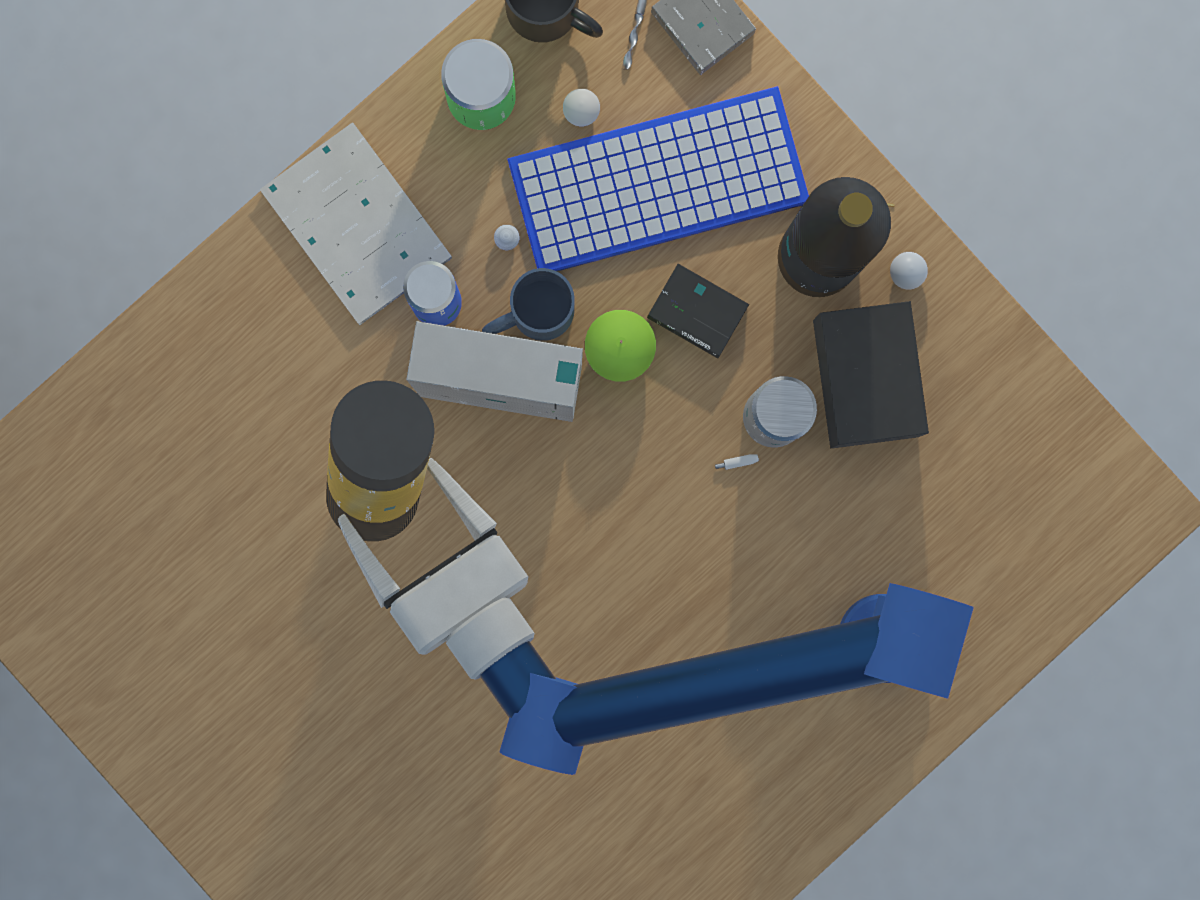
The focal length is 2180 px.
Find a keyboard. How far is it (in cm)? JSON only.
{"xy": [659, 180], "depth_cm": 233.1}
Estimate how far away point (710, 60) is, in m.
2.326
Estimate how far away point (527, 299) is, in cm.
233.2
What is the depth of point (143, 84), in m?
3.272
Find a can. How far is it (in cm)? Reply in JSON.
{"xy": [432, 293], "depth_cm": 220.0}
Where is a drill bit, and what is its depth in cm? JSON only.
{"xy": [634, 33], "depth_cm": 234.5}
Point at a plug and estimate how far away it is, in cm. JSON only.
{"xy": [737, 462], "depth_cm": 231.9}
